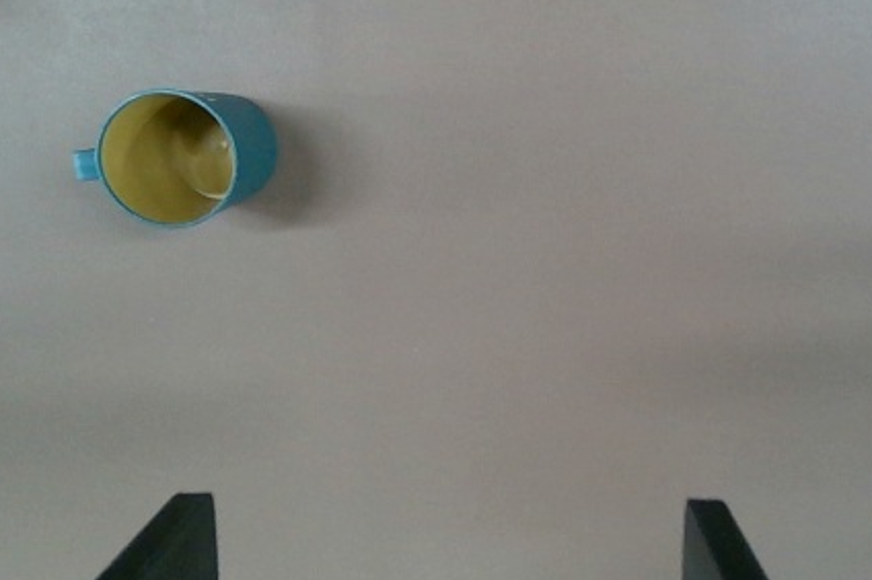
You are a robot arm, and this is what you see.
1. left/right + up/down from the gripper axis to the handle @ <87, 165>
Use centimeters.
24.0 cm left; 5.9 cm up
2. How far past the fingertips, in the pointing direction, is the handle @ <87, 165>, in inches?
around 12.7 in
